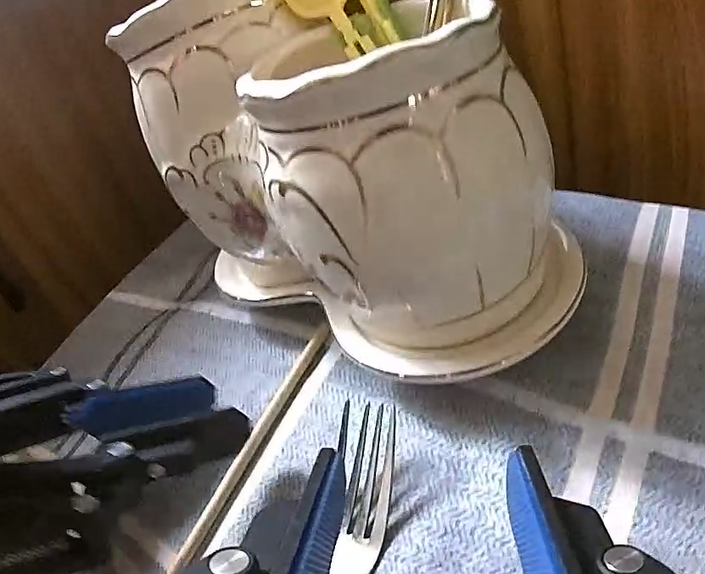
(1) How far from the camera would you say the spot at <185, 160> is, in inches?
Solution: 7.3 in.
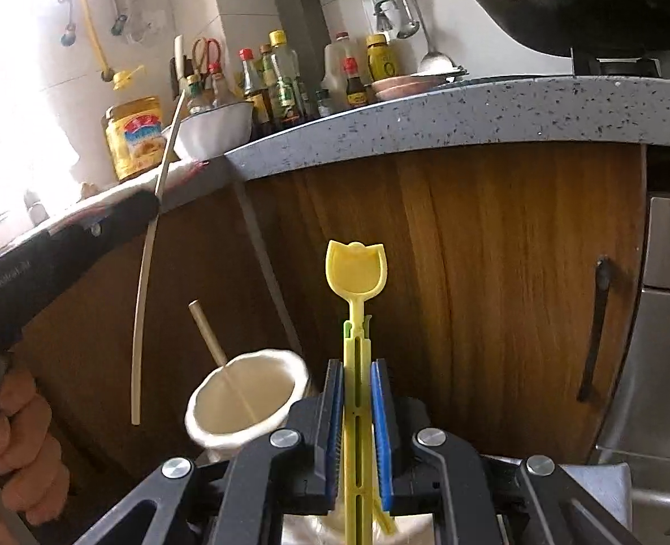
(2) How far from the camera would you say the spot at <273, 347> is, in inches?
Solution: 21.7 in.
